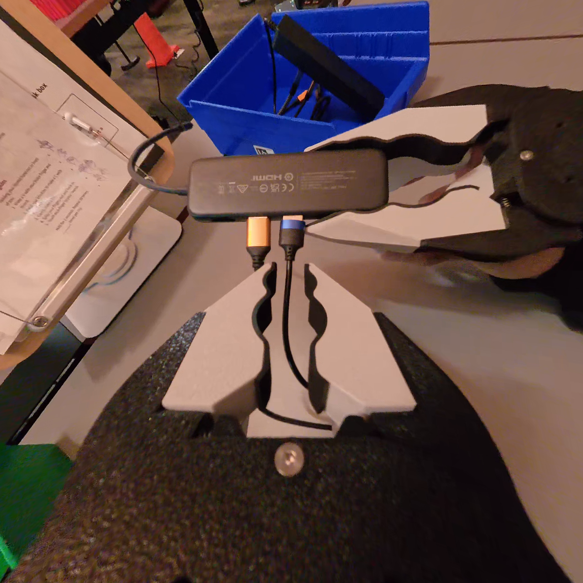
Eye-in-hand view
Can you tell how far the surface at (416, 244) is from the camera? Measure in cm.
Around 12.9 centimetres
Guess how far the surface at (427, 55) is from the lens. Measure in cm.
Around 32.0 centimetres
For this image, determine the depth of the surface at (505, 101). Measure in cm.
Around 13.4 centimetres
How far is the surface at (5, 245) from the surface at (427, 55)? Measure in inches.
Around 21.1 inches
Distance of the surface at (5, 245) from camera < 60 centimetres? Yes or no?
Yes
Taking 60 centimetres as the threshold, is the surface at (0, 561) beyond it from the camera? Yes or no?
No
